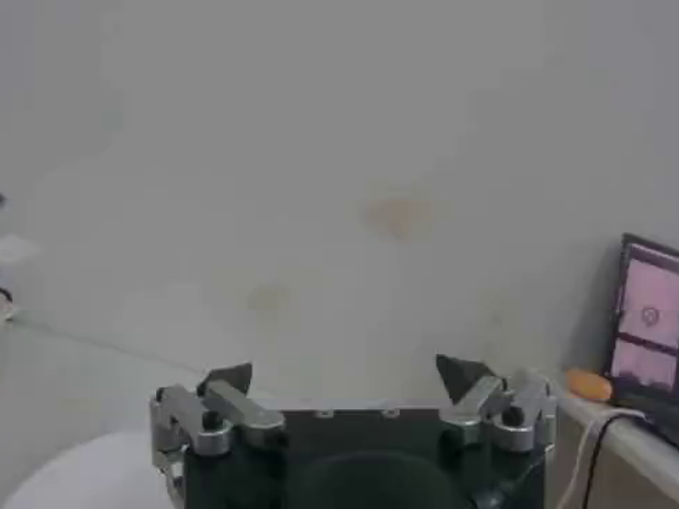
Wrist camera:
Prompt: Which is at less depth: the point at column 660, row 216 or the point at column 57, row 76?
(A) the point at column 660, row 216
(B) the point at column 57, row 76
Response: B

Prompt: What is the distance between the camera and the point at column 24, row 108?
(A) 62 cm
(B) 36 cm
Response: A

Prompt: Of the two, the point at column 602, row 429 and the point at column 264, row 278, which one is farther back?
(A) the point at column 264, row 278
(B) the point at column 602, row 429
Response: A

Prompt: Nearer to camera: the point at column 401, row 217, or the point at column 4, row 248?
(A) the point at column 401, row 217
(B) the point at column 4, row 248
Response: B

